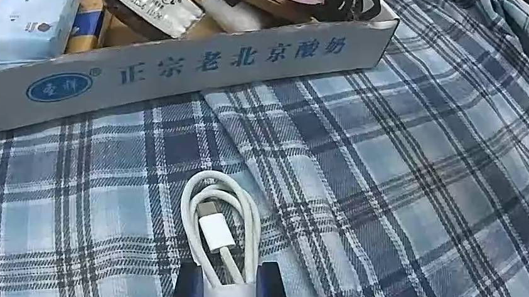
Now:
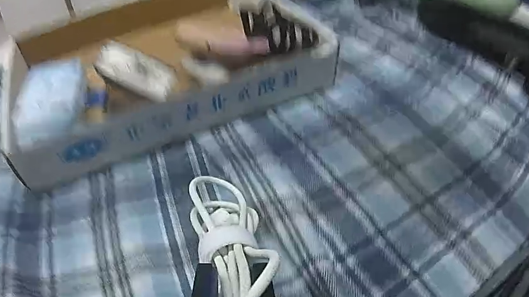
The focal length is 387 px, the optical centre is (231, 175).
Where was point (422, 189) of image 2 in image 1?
[461, 218]
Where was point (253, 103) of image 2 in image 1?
[284, 67]
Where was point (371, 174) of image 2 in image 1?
[410, 188]
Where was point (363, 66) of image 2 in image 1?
[409, 53]
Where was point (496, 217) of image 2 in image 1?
[528, 268]
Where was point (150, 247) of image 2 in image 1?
[129, 238]
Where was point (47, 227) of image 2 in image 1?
out of view
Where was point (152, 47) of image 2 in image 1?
out of view
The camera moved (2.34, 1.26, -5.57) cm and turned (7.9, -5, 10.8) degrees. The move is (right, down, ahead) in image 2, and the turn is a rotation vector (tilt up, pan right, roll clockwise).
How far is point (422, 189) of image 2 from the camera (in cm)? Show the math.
Match in image 1: (461, 218)
Lens distortion: too large to triangulate
Estimated depth ≈ 21.9 cm
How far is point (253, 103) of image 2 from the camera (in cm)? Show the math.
Match in image 1: (284, 67)
Lens distortion: small
Corrected for the turn = (284, 67) rotated by (-7.9, 5, -10.8) degrees = (301, 110)
Shift in x = 301 − 253 = 48 px
Pixels from centre = 301 − 231 = 70 px
Depth = (focal length × move right − pixels from centre × move ahead) / shift = (387 × 2.34 − 70 × (-5.57)) / 48 = (905.58 − (-389.9)) / 48 = 1295.48 / 48 = 27.0 cm
